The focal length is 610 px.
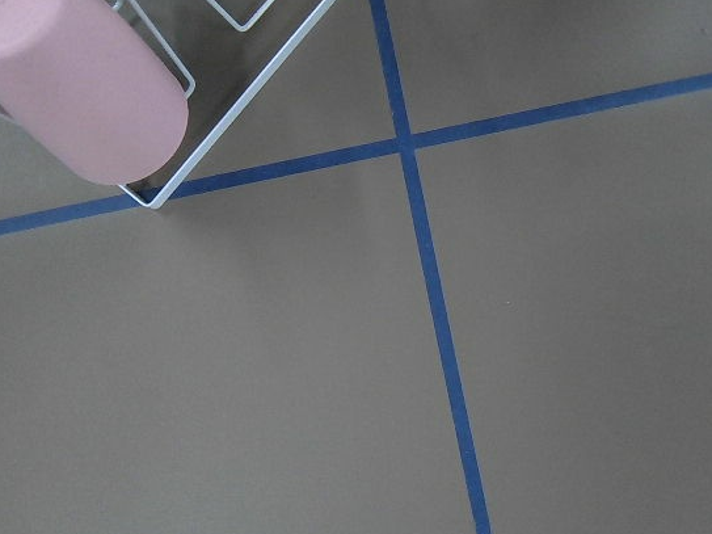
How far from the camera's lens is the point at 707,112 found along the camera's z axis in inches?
15.52

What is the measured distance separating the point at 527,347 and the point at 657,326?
8.6 centimetres

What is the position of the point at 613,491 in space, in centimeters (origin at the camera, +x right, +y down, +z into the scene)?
(16.8, 14.7, 39.0)

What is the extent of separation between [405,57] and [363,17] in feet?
0.124

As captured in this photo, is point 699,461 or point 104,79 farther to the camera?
point 699,461

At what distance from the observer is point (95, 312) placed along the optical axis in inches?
15.97

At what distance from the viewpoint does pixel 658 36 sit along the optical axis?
0.397 m

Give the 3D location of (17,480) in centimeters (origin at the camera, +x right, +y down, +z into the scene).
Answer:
(-22.4, 14.2, 40.4)

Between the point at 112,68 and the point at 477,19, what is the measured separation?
0.769 feet

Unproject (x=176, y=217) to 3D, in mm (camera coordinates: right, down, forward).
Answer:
(-118, -33, 405)

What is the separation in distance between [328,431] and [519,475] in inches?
5.06

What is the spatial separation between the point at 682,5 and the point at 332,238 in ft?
0.901

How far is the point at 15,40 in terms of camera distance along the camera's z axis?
0.849 feet

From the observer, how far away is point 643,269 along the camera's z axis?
393 millimetres

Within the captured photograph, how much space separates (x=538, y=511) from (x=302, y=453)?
159 mm

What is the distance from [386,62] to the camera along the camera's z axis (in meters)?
0.403

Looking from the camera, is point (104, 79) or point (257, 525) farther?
point (257, 525)

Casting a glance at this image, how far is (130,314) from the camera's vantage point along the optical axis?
1.328 feet

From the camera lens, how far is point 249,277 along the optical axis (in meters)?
0.403

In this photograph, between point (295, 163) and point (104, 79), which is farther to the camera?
point (295, 163)

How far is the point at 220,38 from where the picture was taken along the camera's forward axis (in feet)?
1.330
